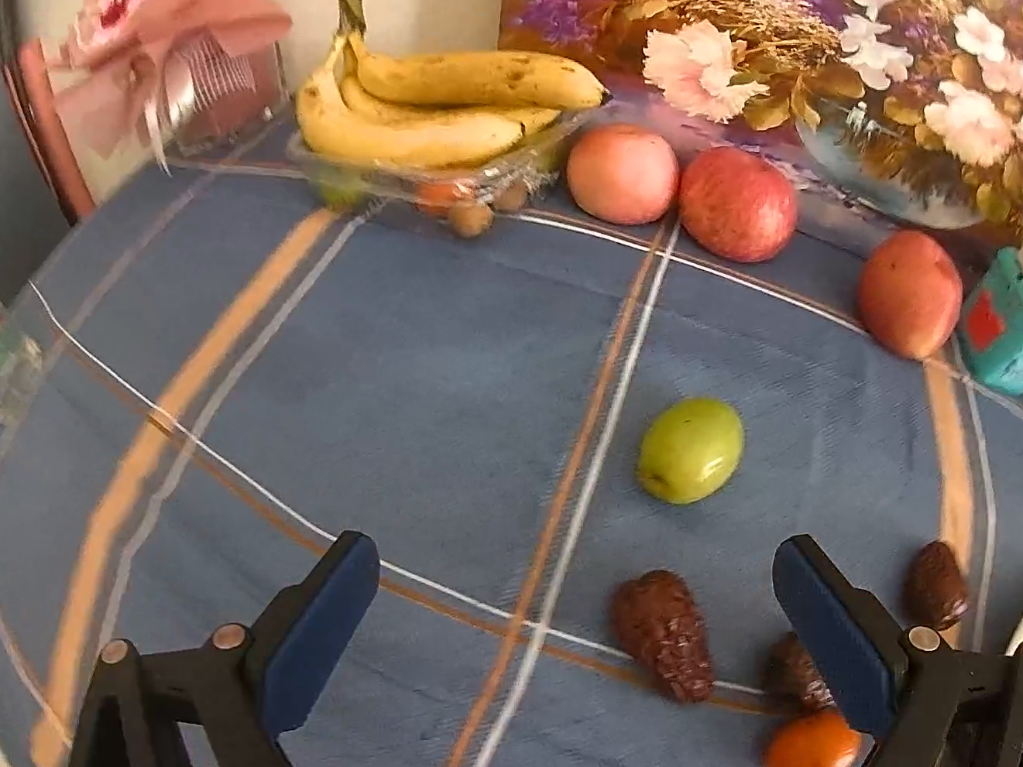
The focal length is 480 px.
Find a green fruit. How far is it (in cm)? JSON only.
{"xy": [695, 443], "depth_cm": 18.2}
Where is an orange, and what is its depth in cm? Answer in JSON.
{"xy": [811, 750], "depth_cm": 12.1}
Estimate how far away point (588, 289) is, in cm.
25.9
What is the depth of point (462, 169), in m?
0.235
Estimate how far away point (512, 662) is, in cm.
16.0
